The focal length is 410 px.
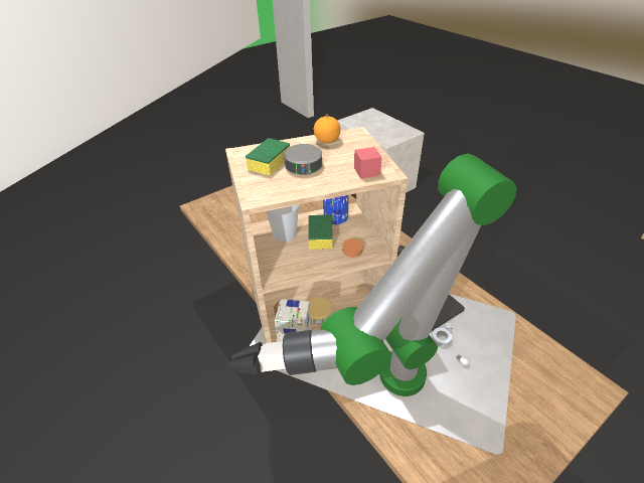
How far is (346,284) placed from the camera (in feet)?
4.32

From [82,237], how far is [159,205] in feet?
1.62

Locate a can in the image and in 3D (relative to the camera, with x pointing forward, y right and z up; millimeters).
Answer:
[303, 159], at (894, -40, 177)

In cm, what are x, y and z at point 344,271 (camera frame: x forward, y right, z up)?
(102.6, 5.6, -7.4)

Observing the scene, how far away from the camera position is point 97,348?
192.0 centimetres

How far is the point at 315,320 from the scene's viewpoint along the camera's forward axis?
118.3 centimetres

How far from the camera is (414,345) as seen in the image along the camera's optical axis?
0.93 meters

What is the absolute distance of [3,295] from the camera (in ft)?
7.16

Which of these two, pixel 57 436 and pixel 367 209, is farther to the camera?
pixel 57 436

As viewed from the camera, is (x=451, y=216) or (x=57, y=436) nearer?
(x=451, y=216)

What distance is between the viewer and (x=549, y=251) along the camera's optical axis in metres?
2.35

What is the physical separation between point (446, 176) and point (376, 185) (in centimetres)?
17.8

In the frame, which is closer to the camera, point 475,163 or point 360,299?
point 475,163

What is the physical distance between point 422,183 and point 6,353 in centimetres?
253.6

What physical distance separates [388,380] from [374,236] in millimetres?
372

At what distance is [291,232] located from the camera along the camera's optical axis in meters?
1.09

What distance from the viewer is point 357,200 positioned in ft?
4.00

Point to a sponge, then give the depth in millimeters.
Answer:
(320,231), 1079 millimeters

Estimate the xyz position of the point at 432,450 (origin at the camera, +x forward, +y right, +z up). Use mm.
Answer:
(948, 252, -478)
